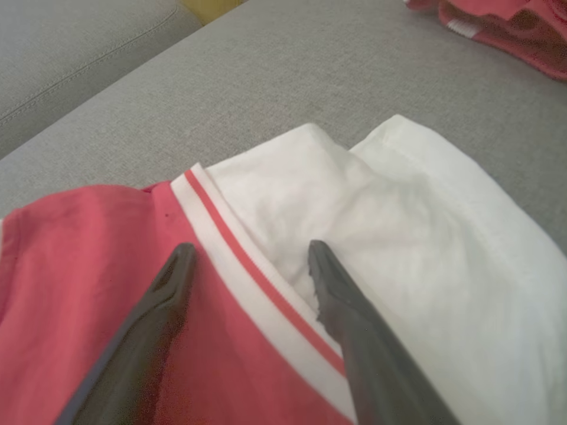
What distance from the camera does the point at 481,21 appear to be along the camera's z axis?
195 mm

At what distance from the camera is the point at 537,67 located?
179 millimetres

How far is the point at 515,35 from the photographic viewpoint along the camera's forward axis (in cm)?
18.3

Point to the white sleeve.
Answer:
[404, 236]

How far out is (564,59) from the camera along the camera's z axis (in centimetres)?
17.1

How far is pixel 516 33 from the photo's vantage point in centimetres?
18.2
